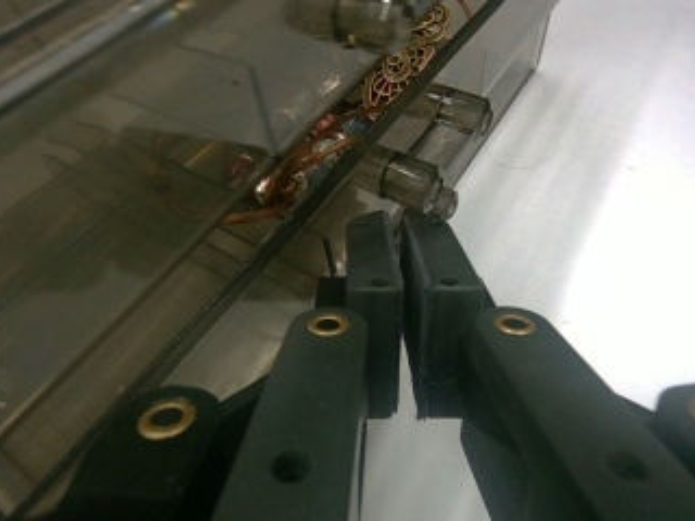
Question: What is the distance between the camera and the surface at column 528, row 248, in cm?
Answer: 15cm.

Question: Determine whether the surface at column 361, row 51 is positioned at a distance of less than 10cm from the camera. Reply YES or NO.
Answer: YES.

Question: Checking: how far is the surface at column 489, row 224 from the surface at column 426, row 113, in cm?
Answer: 6cm.

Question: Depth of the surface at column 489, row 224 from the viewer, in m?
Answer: 0.16m.

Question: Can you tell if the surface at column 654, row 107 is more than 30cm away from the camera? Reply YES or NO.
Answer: NO.

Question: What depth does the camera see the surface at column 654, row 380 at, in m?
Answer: 0.12m.

